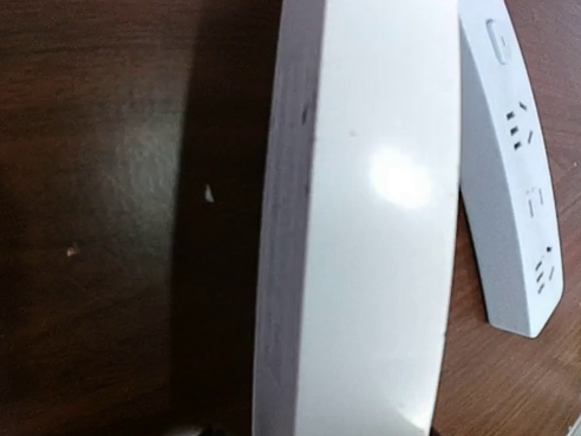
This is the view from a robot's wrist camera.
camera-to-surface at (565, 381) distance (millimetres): 267
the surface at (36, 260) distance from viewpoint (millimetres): 82
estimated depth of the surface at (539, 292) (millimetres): 158
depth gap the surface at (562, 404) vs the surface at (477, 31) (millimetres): 144
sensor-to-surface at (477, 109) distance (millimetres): 134
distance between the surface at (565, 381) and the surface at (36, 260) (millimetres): 374
